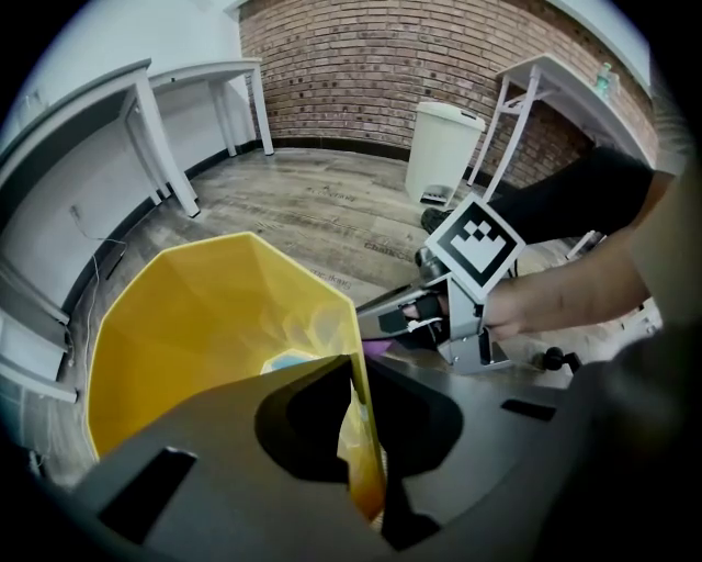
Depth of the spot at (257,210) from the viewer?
24.5 in

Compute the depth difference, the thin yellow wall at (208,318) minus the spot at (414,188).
-21.1 in

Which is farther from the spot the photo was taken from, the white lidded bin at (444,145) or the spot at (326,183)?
the spot at (326,183)

